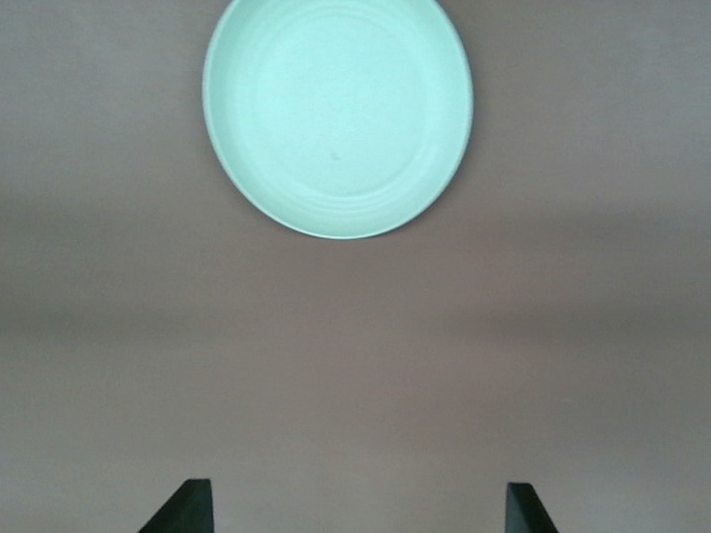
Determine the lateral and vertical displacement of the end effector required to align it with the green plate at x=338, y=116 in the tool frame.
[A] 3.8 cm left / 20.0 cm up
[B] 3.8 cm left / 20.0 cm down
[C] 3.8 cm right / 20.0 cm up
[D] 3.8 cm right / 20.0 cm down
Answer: A
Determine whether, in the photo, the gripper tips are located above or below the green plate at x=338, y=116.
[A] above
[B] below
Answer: B
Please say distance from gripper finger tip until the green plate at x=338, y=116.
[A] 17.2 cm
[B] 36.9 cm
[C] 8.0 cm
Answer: B
